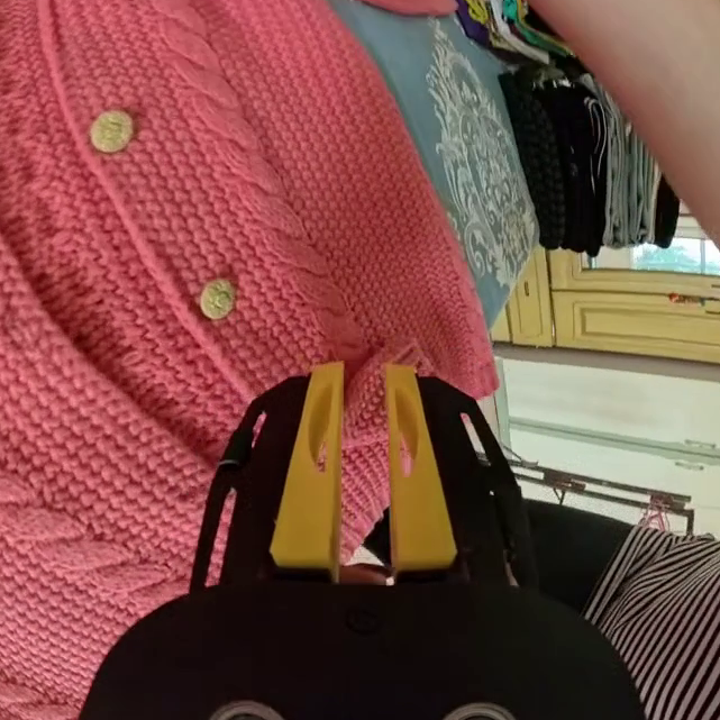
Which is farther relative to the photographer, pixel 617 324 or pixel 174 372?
pixel 617 324

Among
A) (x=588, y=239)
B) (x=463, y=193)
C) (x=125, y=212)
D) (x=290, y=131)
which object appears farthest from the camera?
(x=588, y=239)

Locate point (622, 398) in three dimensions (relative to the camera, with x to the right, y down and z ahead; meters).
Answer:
(1.535, 0.197, 1.450)

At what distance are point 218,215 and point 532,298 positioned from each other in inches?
66.98

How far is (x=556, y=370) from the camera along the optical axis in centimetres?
162.4

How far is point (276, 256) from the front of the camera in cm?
15.9

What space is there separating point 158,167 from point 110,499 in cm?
14.7

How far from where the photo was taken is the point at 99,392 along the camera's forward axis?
10.4 cm

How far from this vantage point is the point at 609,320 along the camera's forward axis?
1302 mm

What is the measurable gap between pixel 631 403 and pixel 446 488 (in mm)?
2094

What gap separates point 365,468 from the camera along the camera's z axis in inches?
7.95

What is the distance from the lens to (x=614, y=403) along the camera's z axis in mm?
1511

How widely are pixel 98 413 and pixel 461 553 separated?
5.54 inches

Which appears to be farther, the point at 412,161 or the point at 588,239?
the point at 588,239

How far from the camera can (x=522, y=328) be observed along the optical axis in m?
1.672

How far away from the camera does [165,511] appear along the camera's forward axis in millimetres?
120

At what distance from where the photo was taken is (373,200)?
198mm

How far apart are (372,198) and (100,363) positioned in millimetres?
183

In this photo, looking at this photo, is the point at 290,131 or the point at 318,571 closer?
the point at 318,571

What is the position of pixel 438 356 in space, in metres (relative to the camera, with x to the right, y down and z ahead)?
(0.067, -0.004, 0.265)

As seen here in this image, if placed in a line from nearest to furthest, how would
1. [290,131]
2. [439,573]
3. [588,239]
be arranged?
1. [439,573]
2. [290,131]
3. [588,239]

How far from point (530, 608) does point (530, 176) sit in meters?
0.744

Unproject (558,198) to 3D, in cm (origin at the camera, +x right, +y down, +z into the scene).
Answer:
(42.1, -35.2, 54.8)
